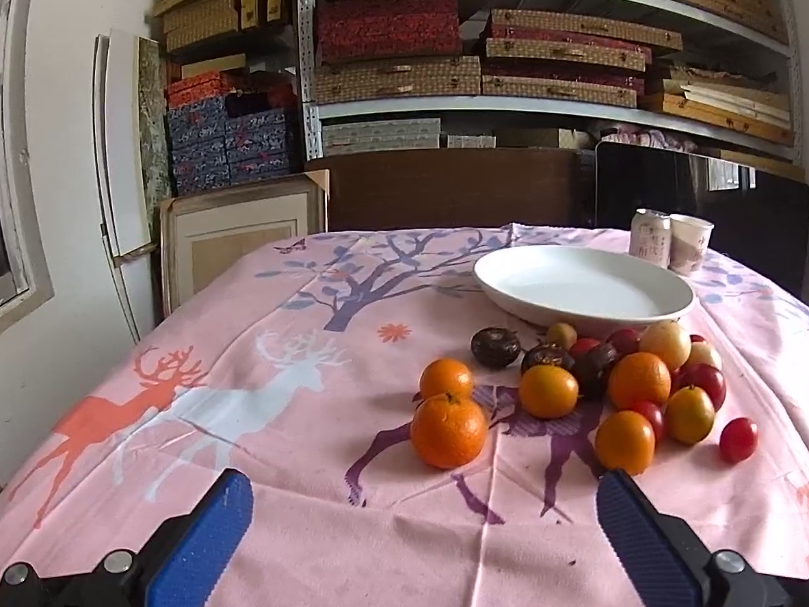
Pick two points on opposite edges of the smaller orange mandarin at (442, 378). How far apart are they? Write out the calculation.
True size ≈ 3.6 cm
Edge pixels: (420, 379), (473, 377)
Size in the image = √((473 - 420)² + (379 - 377)²) = 53 px
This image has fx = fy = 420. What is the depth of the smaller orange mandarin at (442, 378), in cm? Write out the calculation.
Depth = focal length · true size / size in the image = 420 · 3.6 / 53 = 28.5 cm
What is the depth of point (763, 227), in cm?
109.7
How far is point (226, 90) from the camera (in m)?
1.233
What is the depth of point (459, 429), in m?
0.231
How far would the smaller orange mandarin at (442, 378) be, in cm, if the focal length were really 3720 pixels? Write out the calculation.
Depth = focal length · true size / size in the image = 3720 · 3.6 / 53 = 252.7 cm
